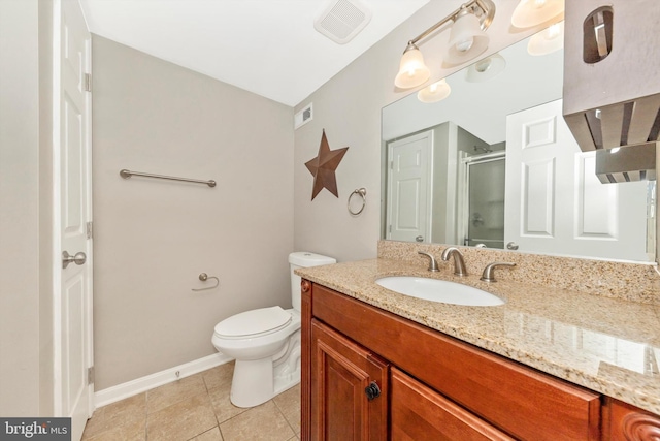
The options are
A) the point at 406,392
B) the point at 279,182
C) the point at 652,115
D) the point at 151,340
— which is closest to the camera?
the point at 652,115

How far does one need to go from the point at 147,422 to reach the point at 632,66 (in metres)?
2.14

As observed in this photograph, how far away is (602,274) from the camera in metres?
0.70

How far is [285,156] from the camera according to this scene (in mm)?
2141

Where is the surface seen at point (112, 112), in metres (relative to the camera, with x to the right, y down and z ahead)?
(-1.29, -0.64, 1.42)

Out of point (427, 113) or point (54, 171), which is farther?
point (427, 113)

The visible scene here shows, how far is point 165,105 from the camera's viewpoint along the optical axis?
5.22ft

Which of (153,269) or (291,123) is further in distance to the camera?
(291,123)

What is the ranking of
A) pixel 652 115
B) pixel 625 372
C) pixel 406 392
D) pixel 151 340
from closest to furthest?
pixel 625 372
pixel 652 115
pixel 406 392
pixel 151 340

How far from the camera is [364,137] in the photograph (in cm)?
148

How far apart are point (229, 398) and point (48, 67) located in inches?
69.5

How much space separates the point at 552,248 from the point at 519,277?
140 mm

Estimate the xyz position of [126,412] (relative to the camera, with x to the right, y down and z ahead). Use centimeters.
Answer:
(-114, 107, 133)

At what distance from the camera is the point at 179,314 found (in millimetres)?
1644

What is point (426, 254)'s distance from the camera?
1067 mm

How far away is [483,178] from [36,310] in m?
1.63

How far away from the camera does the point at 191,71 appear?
66.1 inches

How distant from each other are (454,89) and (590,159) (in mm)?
588

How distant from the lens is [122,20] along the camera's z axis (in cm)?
129

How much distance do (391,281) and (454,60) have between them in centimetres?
103

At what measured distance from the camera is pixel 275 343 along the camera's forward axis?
139 cm

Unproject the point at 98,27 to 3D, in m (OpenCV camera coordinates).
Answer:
(-1.29, -1.07, 1.33)

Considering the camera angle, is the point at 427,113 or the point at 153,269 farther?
the point at 153,269
